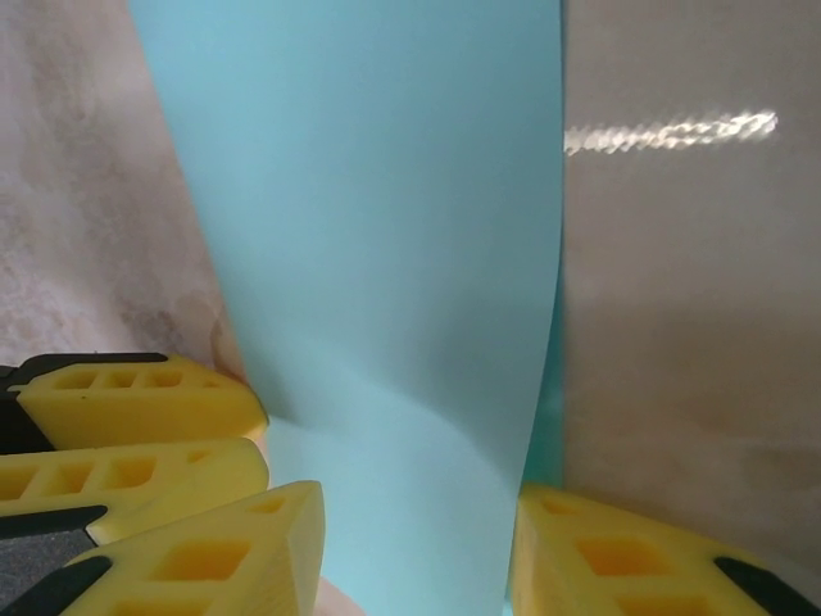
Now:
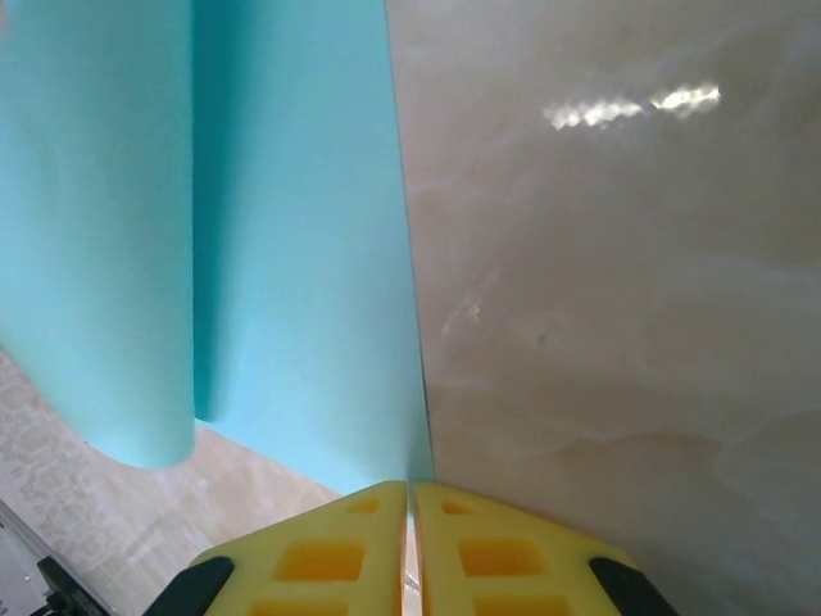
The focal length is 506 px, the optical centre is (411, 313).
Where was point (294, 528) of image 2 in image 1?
on the gripper
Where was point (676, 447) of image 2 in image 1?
out of view
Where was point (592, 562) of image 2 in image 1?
on the gripper
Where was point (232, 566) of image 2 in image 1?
on the gripper
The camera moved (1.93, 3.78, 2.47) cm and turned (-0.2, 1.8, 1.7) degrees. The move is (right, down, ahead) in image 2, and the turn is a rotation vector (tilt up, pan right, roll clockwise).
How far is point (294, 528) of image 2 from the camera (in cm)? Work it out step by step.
Match in image 1: it moves with the camera, so can't triangulate
Depth by eye ≈ 7.1 cm
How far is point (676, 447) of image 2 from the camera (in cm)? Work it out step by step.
Match in image 1: out of view, so can't triangulate
Depth by eye ≈ 5.8 cm
